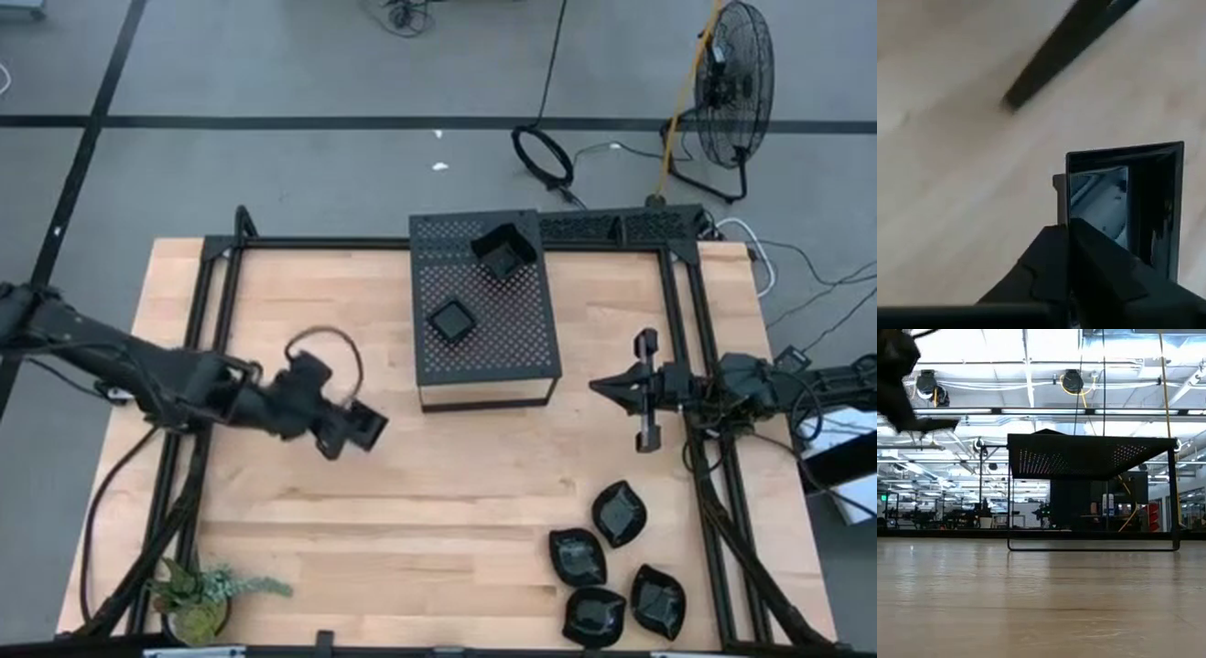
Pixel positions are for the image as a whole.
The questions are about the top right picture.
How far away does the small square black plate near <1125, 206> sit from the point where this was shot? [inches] Approximately 4.8 inches.
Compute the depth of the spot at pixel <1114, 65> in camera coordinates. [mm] The camera is 366 millimetres from the spot at pixel <1114, 65>.
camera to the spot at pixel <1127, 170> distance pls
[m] 0.120 metres.
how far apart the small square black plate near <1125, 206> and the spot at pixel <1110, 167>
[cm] They're about 1.7 centimetres apart.
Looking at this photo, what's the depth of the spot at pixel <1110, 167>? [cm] The depth is 11.5 centimetres.
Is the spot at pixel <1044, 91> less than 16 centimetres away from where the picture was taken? Nope.
